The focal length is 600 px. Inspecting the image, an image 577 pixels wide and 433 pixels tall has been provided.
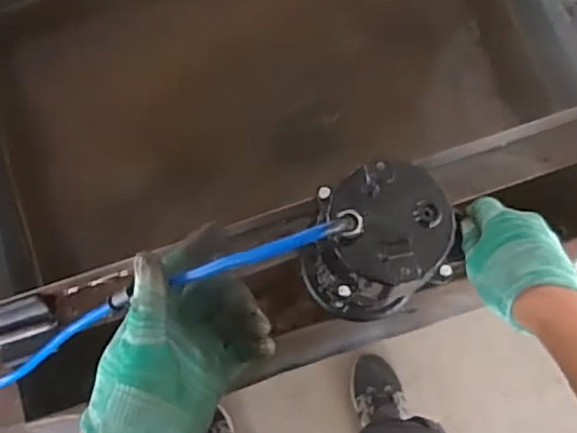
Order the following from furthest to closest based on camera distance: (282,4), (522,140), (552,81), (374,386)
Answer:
(374,386) > (282,4) > (552,81) > (522,140)

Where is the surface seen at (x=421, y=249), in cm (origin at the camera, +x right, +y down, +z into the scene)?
(8.7, 2.2, 39.8)

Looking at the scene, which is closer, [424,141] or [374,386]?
[424,141]

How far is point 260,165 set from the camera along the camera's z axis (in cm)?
83.2

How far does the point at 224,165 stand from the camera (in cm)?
81.2

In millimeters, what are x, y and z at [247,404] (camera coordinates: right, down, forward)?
(-91, 412, 1332)

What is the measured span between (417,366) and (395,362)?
2.20 inches

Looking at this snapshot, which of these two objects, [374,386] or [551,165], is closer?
[551,165]

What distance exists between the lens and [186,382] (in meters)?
0.40

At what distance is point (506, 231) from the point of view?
526 mm

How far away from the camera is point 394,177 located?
16.17 inches

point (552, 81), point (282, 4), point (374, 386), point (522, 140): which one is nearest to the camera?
point (522, 140)

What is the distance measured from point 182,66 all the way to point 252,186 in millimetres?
186

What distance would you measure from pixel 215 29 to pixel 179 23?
0.05 metres

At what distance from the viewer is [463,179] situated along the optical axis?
0.64 meters

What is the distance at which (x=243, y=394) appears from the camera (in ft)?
4.33

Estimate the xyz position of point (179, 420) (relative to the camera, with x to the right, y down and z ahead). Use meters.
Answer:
(-0.070, 0.131, 0.387)

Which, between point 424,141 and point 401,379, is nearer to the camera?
point 424,141

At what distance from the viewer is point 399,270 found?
392 millimetres

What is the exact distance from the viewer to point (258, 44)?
817 millimetres

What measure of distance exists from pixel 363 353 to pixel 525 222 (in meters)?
0.88

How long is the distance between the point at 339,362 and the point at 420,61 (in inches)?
28.92

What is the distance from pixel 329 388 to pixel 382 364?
0.421ft
